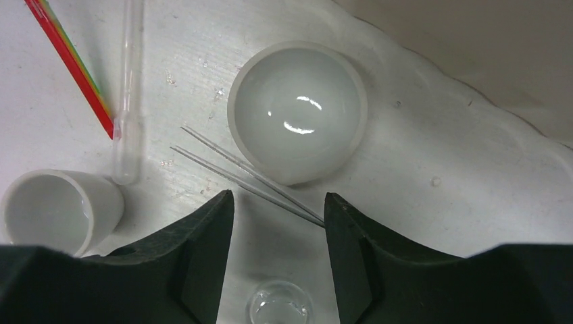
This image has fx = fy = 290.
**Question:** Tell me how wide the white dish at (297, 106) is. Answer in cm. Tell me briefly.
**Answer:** The width of the white dish at (297, 106) is 7.2 cm.

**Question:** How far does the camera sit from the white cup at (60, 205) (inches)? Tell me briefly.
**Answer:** From where the picture was taken, the white cup at (60, 205) is about 6.1 in away.

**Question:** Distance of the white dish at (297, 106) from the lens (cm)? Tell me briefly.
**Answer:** The white dish at (297, 106) sits 15.9 cm from the camera.

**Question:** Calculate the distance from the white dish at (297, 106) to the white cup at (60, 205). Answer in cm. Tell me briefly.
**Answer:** The white dish at (297, 106) and the white cup at (60, 205) are 13.7 cm apart.

